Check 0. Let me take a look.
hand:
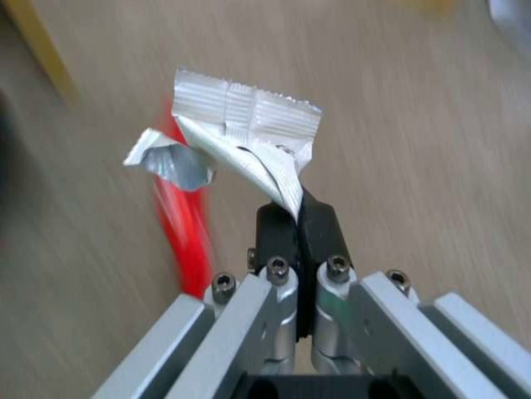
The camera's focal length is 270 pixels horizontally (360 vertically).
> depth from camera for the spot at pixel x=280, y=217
12.4 cm
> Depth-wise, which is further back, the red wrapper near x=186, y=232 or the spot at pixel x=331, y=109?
the spot at pixel x=331, y=109
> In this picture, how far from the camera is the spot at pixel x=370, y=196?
38.2 cm
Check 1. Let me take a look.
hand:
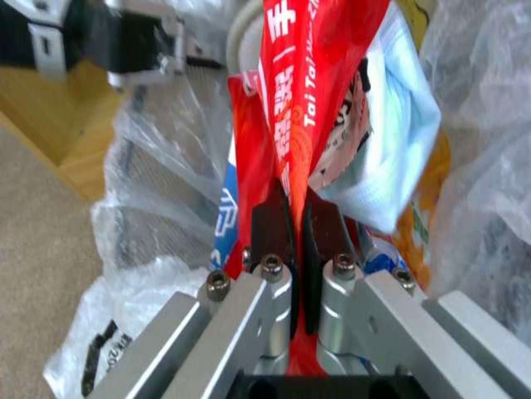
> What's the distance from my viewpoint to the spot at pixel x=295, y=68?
11.4 cm
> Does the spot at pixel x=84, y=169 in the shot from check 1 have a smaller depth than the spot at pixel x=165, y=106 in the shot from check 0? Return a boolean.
false
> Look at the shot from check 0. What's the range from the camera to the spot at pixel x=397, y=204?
37.8 cm
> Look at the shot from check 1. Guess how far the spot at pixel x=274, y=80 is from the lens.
11.7 cm
